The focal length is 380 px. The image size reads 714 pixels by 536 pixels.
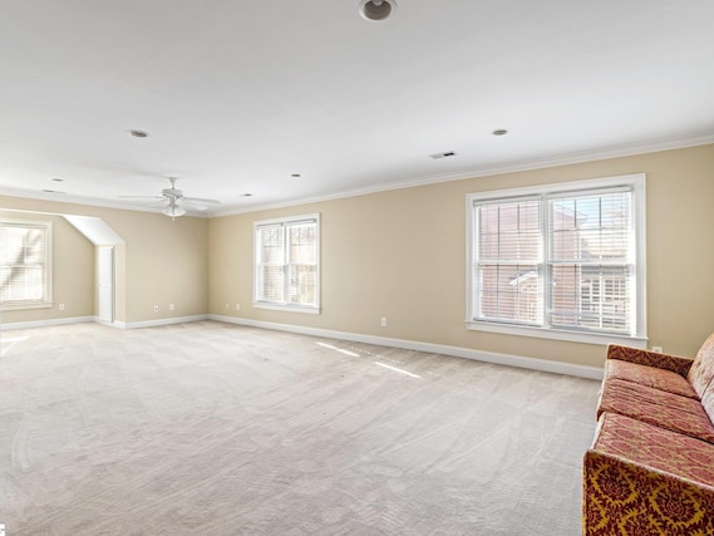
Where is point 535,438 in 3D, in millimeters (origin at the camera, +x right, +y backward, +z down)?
(1321, -2796, 1262)

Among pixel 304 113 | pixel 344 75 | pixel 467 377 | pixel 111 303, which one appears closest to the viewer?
pixel 344 75

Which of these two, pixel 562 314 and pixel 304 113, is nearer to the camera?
pixel 304 113

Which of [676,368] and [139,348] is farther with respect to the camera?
[139,348]

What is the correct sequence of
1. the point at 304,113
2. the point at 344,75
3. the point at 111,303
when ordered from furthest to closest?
the point at 111,303, the point at 304,113, the point at 344,75

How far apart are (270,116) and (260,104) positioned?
233mm

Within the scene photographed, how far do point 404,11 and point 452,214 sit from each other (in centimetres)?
354

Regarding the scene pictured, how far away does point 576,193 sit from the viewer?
4.31 meters

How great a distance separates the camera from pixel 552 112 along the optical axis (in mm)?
3149

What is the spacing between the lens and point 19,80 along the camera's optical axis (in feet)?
8.91

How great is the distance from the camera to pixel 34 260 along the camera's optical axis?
8.03 metres

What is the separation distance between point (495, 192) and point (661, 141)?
173 centimetres

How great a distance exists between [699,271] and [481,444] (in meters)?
2.91

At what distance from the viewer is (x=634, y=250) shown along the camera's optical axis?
3.98 meters

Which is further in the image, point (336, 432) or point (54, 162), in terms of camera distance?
point (54, 162)

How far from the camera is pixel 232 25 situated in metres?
2.06

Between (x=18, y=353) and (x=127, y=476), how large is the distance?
186 inches

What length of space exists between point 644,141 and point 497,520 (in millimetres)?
3886

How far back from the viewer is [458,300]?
5.18 metres

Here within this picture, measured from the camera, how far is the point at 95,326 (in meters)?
8.04

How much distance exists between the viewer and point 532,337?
460cm

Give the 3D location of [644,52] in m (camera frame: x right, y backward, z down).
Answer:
(1.73, -2.25, -1.30)

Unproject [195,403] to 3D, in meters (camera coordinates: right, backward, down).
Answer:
(-1.49, -3.61, 1.25)
